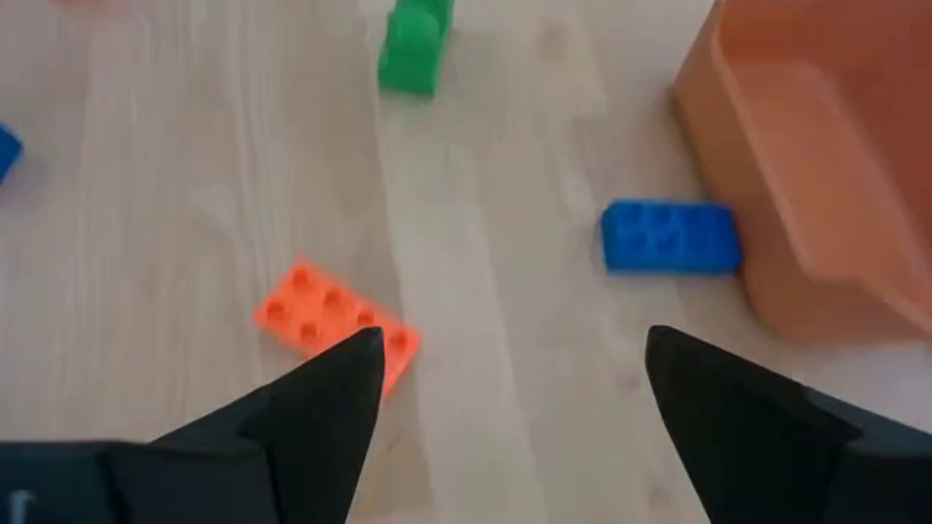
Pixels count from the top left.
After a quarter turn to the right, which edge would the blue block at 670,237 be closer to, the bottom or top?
Bottom.

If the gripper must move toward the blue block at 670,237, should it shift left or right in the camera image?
Right.

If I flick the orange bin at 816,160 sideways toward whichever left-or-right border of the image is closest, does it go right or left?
Right.

